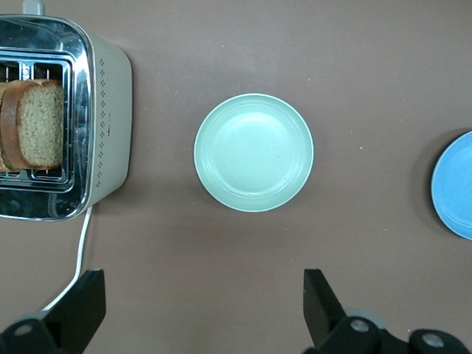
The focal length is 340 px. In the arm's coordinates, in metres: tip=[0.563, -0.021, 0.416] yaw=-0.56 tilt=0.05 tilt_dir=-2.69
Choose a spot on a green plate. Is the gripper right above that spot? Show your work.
Green plate: at (253, 144)
Spot straight below the gripper: (227, 152)
Offset right in the picture ≈ 0.046 m
Offset up in the picture ≈ 0.015 m
Picture right, in the arm's axes = (cos(yaw), sin(yaw)) = (cos(-0.56), sin(-0.56)) = (0.847, -0.531)
Picture up, in the arm's axes = (-sin(yaw), cos(yaw)) = (0.531, 0.847)
Move = offset right · picture right + offset up · picture up = 0.046 · (0.847, -0.531) + 0.015 · (0.531, 0.847) = (0.047, -0.012) m
New position = tip + move = (0.563, -0.021) + (0.047, -0.012) = (0.610, -0.033) m
Length of the move = √(0.047² + (-0.012)²) = 0.049 m
Lined up (within 0.02 m)? 0.049 ≥ 0.02, so no
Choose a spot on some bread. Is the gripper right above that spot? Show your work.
Bread: at (30, 118)
Spot straight below the gripper: (227, 152)
Offset right in the picture ≈ -0.213 m
Offset up in the picture ≈ 0.072 m
Picture right, in the arm's axes = (cos(yaw), sin(yaw)) = (cos(-0.56), sin(-0.56)) = (0.847, -0.531)
Picture up, in the arm's axes = (-sin(yaw), cos(yaw)) = (0.531, 0.847)
Move = offset right · picture right + offset up · picture up = -0.213 · (0.847, -0.531) + 0.072 · (0.531, 0.847) = (-0.142, 0.174) m
New position = tip + move = (0.563, -0.021) + (-0.142, 0.174) = (0.421, 0.153) m
Length of the move = √((-0.142)² + 0.174²) = 0.225 m
Lined up (within 0.02 m)? 0.225 ≥ 0.02, so no
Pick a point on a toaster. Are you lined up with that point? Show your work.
Toaster: at (30, 44)
Spot straight below the gripper: (227, 152)
Offset right in the picture ≈ -0.222 m
Offset up in the picture ≈ 0.157 m
Picture right, in the arm's axes = (cos(yaw), sin(yaw)) = (cos(-0.56), sin(-0.56)) = (0.847, -0.531)
Picture up, in the arm's axes = (-sin(yaw), cos(yaw)) = (0.531, 0.847)
Move = offset right · picture right + offset up · picture up = -0.222 · (0.847, -0.531) + 0.157 · (0.531, 0.847) = (-0.105, 0.251) m
New position = tip + move = (0.563, -0.021) + (-0.105, 0.251) = (0.458, 0.230) m
Length of the move = √((-0.105)² + 0.251²) = 0.272 m
Lined up (within 0.02 m)? 0.272 ≥ 0.02, so no
